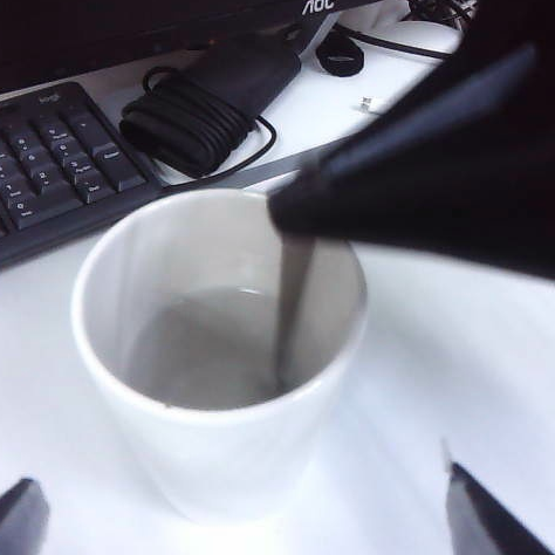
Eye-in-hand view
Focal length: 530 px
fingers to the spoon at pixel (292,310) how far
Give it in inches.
4.3 in
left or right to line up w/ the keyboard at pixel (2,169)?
left
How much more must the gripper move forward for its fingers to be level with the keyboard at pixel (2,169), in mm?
238 mm
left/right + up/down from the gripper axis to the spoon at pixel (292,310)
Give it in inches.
right 0.3 in; down 1.2 in
